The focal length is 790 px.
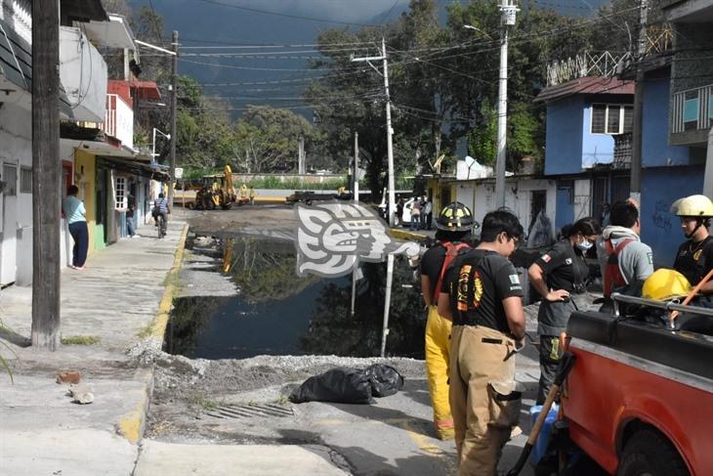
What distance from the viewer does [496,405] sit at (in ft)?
13.9

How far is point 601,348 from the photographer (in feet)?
13.3

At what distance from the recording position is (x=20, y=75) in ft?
31.5

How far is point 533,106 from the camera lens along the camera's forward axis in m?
39.0

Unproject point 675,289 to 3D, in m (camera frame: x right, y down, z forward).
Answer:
(1.65, 0.27, 4.07)

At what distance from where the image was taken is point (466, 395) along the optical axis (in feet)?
14.4

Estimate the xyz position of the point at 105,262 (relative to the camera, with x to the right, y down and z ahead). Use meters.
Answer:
(-6.02, 0.59, 18.91)

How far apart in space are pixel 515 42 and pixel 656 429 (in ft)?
140

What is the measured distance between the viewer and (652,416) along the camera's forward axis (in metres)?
3.41

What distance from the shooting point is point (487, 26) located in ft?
149

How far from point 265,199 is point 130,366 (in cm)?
6508

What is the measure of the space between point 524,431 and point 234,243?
77.8ft

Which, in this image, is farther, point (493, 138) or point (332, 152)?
point (332, 152)

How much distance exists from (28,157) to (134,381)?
8.35 meters

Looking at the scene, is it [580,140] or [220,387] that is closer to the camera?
[220,387]

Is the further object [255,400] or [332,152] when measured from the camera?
[332,152]

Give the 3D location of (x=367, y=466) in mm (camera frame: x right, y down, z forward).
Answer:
(78, 1593, 5480)

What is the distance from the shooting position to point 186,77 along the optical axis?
64.1 meters

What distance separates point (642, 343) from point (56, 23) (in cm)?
694

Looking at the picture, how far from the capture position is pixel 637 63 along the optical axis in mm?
18891

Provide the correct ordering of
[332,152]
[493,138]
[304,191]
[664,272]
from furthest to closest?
[304,191] → [332,152] → [493,138] → [664,272]

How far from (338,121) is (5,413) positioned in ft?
169

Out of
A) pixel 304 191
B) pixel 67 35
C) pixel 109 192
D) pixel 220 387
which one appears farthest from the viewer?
pixel 304 191
